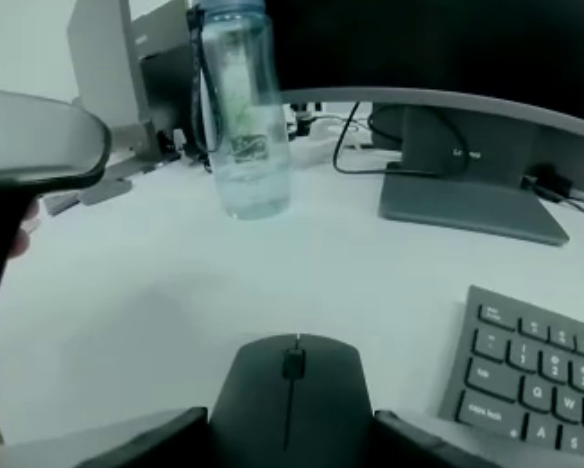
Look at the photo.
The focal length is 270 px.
Of the spot at pixel (187, 47) and the spot at pixel (237, 207), the lower depth value goes to the spot at pixel (237, 207).
Comparing how far the spot at pixel (233, 452) and the spot at pixel (285, 151) are from the camera, the nearer is the spot at pixel (233, 452).
The distance from the camera to the spot at pixel (377, 277) is 20.5 centimeters.
From the viewpoint of this photo, the spot at pixel (81, 355) is 16.0 centimeters away.
Measured point to point, the spot at pixel (285, 151) and the spot at pixel (201, 101) are 10.1 centimeters apart.
